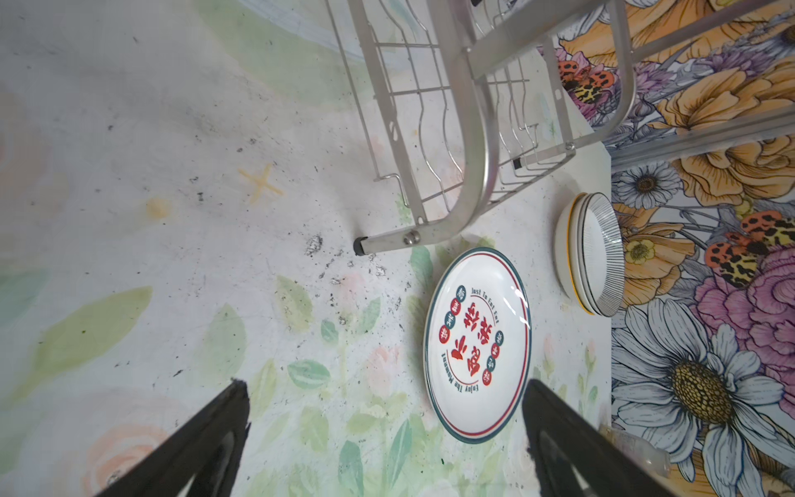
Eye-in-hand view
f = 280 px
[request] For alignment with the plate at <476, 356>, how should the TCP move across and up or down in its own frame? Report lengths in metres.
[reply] Move the gripper 0.107 m to the right and 0.173 m down.
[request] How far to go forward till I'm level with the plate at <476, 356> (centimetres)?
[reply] 17.2 cm or so.
